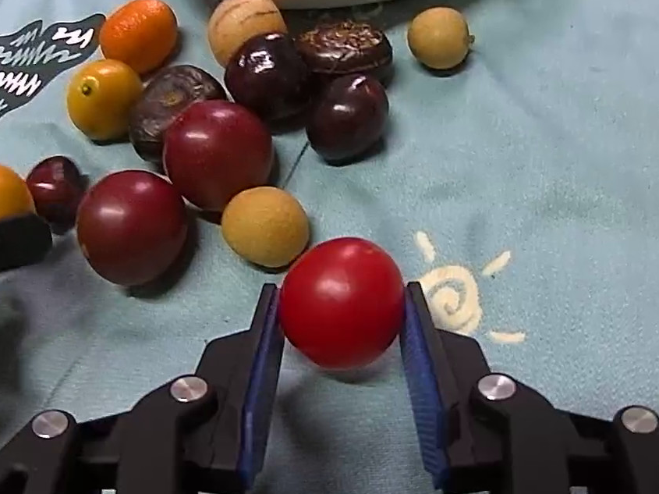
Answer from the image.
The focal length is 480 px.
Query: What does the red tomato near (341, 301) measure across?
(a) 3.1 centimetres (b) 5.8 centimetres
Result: (a) 3.1 centimetres
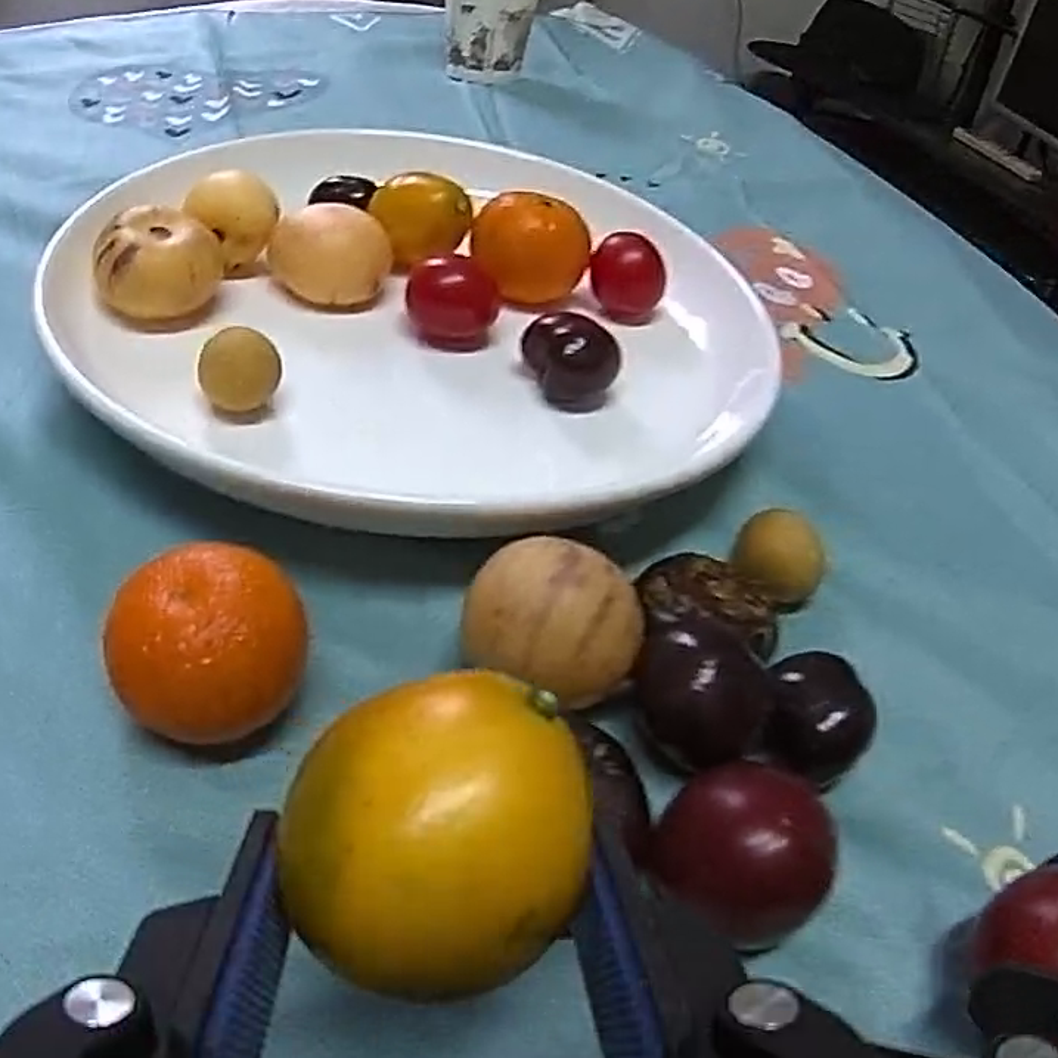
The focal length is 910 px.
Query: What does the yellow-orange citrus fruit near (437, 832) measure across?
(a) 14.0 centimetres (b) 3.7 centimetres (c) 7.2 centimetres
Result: (b) 3.7 centimetres
